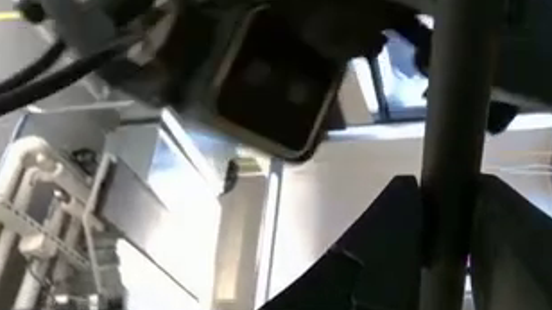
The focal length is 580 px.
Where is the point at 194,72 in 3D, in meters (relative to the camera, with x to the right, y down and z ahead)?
(-0.026, -0.027, 0.196)

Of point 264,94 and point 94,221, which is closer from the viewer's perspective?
point 264,94

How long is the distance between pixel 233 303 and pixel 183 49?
4462 millimetres

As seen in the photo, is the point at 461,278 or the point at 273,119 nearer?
the point at 461,278

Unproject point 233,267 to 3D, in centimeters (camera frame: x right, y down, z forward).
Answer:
(-29.1, 84.6, 463.4)

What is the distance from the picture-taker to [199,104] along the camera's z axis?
196mm

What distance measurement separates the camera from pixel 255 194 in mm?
4848

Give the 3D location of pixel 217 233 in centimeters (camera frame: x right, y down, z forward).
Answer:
(-42.7, 60.8, 479.5)

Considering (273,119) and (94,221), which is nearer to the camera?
(273,119)

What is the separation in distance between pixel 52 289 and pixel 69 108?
42.19 inches

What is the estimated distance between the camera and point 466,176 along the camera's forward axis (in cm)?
9.3

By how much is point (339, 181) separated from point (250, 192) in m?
0.741

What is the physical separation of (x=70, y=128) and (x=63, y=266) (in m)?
0.858

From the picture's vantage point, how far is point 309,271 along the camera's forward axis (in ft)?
0.227

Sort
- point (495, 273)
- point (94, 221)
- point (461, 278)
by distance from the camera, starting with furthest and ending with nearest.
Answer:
point (94, 221), point (461, 278), point (495, 273)

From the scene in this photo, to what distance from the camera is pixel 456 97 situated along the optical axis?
8.8cm

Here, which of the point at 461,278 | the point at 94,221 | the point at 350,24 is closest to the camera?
the point at 461,278

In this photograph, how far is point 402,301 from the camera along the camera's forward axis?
6.2 cm

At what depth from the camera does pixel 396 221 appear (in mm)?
81

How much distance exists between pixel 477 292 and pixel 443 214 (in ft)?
0.045

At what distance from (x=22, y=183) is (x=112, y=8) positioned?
346.3 centimetres

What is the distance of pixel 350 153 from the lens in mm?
4724

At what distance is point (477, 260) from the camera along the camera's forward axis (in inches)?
3.48
